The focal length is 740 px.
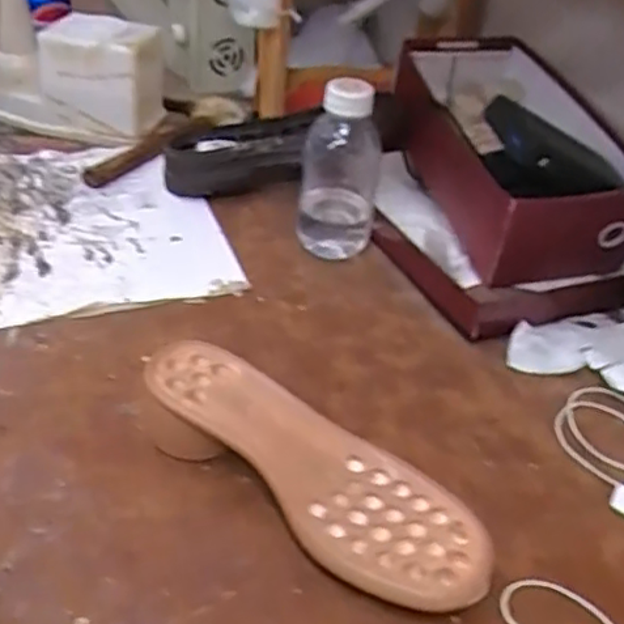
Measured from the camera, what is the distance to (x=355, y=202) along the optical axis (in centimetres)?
71.3

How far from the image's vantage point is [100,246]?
676 mm

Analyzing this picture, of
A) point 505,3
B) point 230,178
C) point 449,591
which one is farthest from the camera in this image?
point 505,3

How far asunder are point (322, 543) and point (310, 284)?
28.1 cm

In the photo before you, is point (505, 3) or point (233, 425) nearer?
point (233, 425)

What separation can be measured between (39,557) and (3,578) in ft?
0.070

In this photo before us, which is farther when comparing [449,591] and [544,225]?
[544,225]

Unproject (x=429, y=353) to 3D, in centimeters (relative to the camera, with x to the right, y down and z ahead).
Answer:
(9.7, 3.4, 60.8)

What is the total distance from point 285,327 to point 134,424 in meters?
0.160

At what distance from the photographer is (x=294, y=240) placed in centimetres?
72.7

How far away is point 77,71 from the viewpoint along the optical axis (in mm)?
867

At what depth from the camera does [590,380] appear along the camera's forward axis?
23.11 inches

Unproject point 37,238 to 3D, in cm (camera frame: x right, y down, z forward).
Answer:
(-25.5, -6.8, 67.5)

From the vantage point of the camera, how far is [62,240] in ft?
2.243

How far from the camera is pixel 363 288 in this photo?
2.194 feet

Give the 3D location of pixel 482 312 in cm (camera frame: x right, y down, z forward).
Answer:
(14.1, 0.0, 61.4)

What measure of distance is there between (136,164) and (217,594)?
20.42 inches

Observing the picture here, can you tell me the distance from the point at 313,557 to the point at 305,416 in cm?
9.9

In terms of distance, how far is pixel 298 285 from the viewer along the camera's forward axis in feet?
2.143

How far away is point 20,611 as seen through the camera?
1.277 feet

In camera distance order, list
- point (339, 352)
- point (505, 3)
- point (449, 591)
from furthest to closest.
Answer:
point (505, 3) → point (339, 352) → point (449, 591)

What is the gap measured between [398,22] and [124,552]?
0.782m
